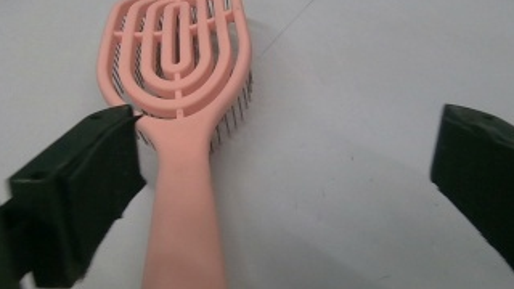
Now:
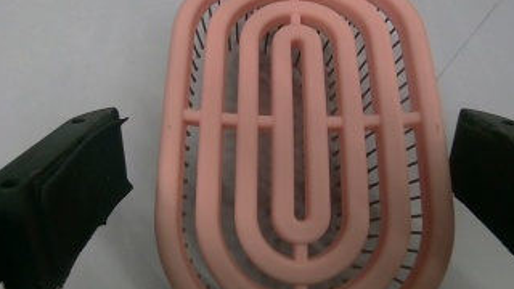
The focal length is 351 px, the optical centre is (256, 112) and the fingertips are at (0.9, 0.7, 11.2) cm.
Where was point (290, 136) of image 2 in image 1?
[170, 36]
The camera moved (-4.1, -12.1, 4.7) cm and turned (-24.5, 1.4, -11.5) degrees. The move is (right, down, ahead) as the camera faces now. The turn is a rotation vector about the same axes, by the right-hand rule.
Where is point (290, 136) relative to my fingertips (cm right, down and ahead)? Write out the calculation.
In image 1: (170, 36)
Lens distortion: small
Without the rotation = (170, 36) rotated by (24.5, -1.4, 11.5) degrees = (178, -173)
Shift in y = -173 − 136 = -309 px
Pixels from centre = -173 − 112 = -285 px
Depth = (focal length × move down − pixels from centre × move ahead) ÷ shift = (351 × (-12.1) − (-285) × 4.7) ÷ (-309) = (-4247.1 − (-1339.5)) ÷ (-309) = -2907.6 ÷ (-309) = 9.4 cm
Right of the camera = (x − centre x) × depth ÷ focal length = (290 − 256) × 9.4 ÷ 351 = 0.9 cm
Down from the camera = (y − centre y) × depth ÷ focal length = (136 − 112) × 9.4 ÷ 351 = 0.6 cm
Offset = (right, down, depth) − fingertips = (0.9, 0.6, 9.4) − (0.9, 0.7, 11.2) = (0.0, -0.1, -1.8) cm
Would closing now pinch that exact spot? yes
